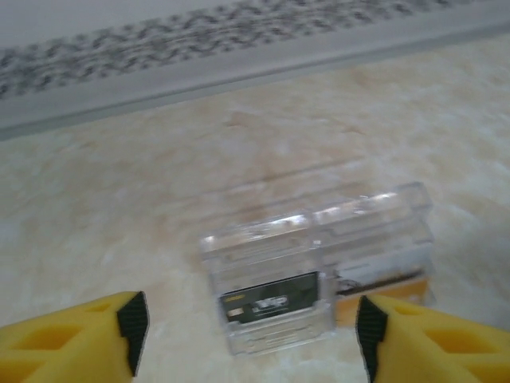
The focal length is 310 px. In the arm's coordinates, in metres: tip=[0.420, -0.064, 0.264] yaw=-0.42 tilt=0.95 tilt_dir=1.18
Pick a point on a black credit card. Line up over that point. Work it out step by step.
Black credit card: at (280, 297)
Where the gripper would land: (261, 346)
Gap right in the picture ≈ 0.018 m
Gap up in the picture ≈ 0.038 m
Picture right, in the arm's axes = (cos(yaw), sin(yaw)) = (cos(-0.42), sin(-0.42)) = (0.913, -0.408)
Picture up, in the arm's axes = (-sin(yaw), cos(yaw)) = (0.408, 0.913)
Move = gap right × picture right + gap up × picture up = 0.018 × (0.913, -0.408) + 0.038 × (0.408, 0.913) = (0.032, 0.027) m
Goal = tip + move = (0.420, -0.064) + (0.032, 0.027) = (0.452, -0.037) m
Length of the move = √(0.032² + 0.027²) = 0.042 m
Lined up before moving (within 0.02 m)? 0.042 ≥ 0.02, so no
